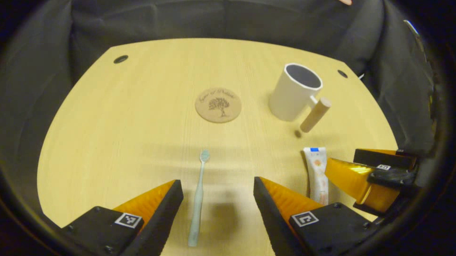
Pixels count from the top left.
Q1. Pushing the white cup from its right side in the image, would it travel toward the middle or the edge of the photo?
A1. the middle

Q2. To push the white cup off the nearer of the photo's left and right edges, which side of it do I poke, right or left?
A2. left

